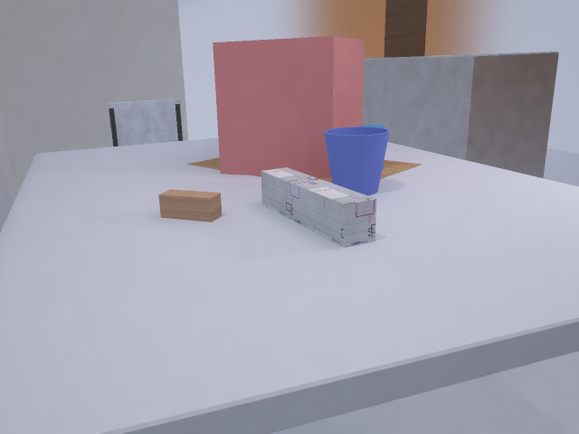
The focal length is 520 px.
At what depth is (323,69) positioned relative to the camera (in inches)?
31.62

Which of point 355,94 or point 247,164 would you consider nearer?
point 247,164

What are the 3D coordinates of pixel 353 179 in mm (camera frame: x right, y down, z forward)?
(88, -52, 727)

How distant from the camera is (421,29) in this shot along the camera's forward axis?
219.3 centimetres

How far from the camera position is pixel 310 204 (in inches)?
23.15

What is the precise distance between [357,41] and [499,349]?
0.751 m

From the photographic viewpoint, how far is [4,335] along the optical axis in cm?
37.2

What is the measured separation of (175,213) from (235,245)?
135 mm

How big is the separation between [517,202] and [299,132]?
1.110 feet

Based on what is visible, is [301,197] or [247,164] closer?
[301,197]

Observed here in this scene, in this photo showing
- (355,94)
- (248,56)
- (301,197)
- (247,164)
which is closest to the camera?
(301,197)

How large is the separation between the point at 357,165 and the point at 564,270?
1.009ft

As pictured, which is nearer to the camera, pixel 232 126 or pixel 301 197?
pixel 301 197

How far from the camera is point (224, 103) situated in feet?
2.838

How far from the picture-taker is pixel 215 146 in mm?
1199

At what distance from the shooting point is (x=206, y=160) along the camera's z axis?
3.388ft

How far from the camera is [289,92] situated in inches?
32.61

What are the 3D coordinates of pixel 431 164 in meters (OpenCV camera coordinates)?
(0.254, -0.095, 0.943)

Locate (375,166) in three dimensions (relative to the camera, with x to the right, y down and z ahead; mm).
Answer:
(119, -70, 726)

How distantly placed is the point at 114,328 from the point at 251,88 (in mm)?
554

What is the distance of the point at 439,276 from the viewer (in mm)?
468

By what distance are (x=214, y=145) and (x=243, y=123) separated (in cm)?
37.5

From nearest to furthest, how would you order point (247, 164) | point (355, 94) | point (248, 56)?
point (248, 56), point (247, 164), point (355, 94)
